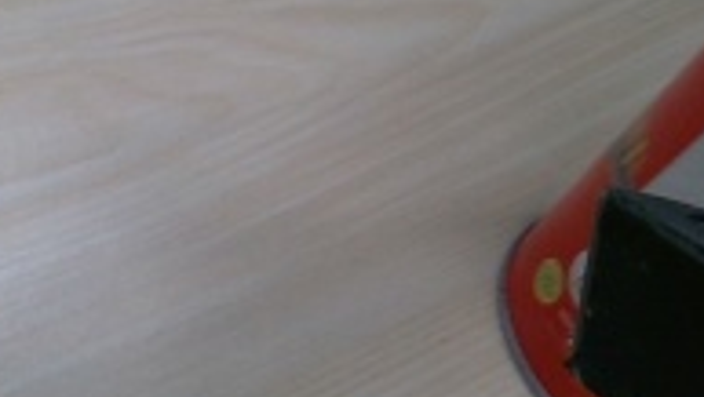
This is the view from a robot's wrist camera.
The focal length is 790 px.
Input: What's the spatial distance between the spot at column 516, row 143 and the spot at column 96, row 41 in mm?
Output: 115 millimeters
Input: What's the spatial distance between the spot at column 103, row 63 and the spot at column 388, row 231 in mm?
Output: 83 millimeters
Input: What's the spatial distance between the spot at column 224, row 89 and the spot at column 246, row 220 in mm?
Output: 40 millimeters
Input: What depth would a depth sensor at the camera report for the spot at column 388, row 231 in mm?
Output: 194 millimeters
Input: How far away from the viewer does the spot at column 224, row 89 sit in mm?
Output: 203 millimeters
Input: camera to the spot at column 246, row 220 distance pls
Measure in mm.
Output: 182 millimeters
